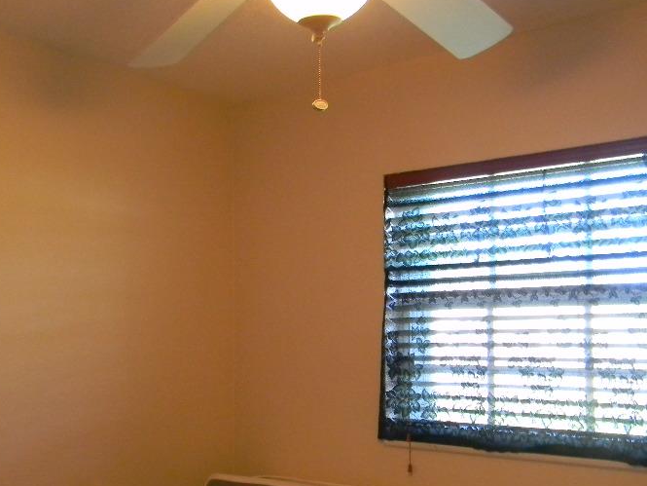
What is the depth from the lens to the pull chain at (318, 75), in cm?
136.0
